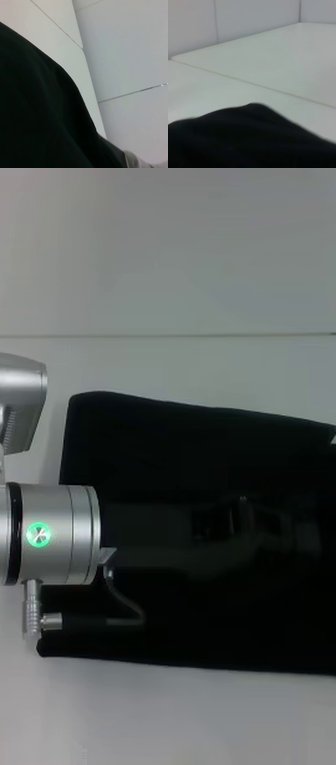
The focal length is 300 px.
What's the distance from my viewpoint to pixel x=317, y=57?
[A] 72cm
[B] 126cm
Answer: A
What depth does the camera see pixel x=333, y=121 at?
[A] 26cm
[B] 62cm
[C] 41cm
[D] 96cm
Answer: C
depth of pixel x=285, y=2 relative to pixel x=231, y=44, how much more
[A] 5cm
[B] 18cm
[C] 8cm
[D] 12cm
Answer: B
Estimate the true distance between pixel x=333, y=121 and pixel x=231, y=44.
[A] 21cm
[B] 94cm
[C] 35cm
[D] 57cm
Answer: D
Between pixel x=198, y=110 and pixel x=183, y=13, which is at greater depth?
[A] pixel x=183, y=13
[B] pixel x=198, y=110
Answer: A
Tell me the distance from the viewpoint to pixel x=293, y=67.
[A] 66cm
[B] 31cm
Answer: A
